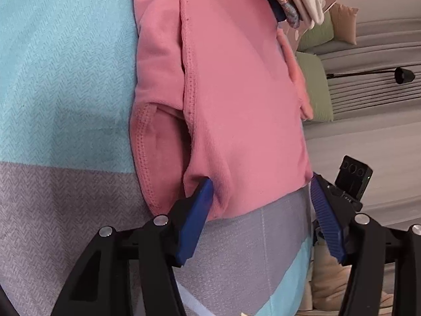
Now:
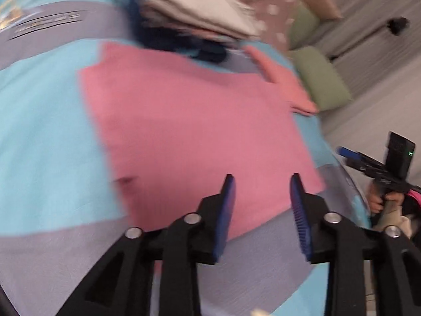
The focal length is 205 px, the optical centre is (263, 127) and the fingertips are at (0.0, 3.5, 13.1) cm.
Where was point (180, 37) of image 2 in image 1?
out of view
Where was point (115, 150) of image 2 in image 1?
[162, 56]
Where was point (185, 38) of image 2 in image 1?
out of view
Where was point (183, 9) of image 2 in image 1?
out of view
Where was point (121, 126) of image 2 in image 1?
[176, 29]
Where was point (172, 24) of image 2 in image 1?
out of view
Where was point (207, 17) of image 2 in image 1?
out of view
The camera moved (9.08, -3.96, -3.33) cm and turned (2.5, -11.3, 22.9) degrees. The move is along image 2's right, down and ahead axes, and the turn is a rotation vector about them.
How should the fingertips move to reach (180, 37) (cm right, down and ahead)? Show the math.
Same point in image 1: out of view, so can't triangulate
Depth ≈ 28.2 cm
Right of the camera ≈ -13.1 cm
Down from the camera ≈ -14.2 cm
Offset = (right, down, depth) − fingertips = (-13.1, -14.2, 28.2) − (0.0, 3.5, 13.1) = (-13.1, -17.7, 15.1) cm
Between the fingers? no
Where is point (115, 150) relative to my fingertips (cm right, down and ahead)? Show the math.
Same point in image 1: (162, 56)
Lens distortion: too large to triangulate
Depth ≈ 16.4 cm
Right of the camera ≈ -14.7 cm
Down from the camera ≈ 2.3 cm
Offset = (right, down, depth) − fingertips = (-14.7, 2.3, 16.4) − (0.0, 3.5, 13.1) = (-14.7, -1.2, 3.3) cm
Between the fingers? no
